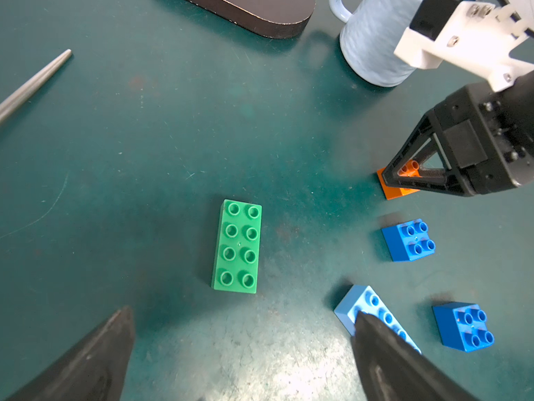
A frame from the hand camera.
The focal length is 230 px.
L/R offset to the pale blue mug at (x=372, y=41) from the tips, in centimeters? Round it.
right by 14 cm
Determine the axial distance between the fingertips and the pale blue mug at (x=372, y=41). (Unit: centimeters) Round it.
approx. 24 cm
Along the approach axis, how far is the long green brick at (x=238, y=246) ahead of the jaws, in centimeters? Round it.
approx. 8 cm
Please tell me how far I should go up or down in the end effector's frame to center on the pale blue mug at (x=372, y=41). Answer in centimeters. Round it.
up by 12 cm
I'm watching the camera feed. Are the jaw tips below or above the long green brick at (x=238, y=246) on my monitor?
below
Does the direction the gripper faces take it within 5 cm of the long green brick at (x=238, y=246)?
yes
